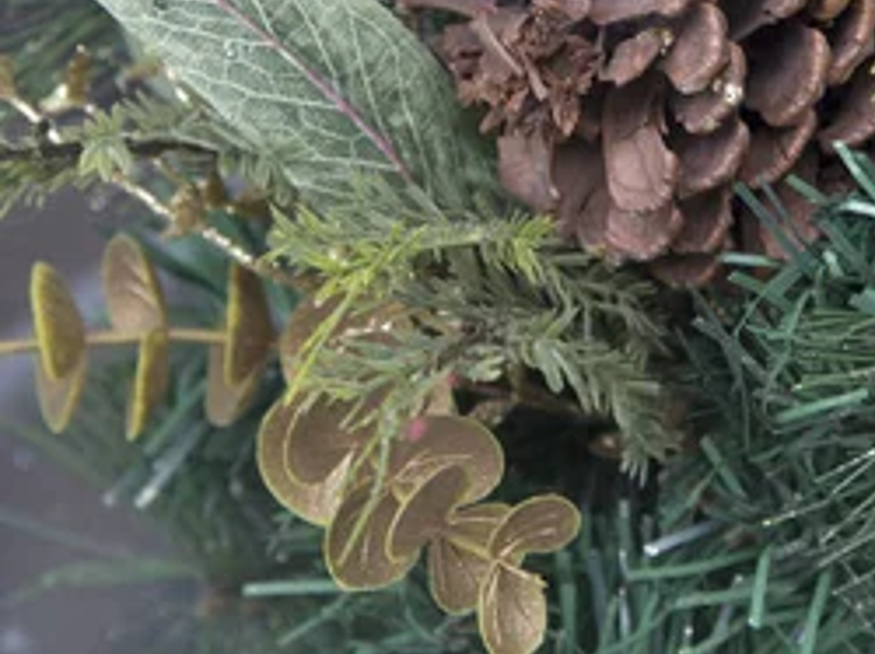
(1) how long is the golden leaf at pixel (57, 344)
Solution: 2 centimetres
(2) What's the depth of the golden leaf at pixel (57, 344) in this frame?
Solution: 41 centimetres
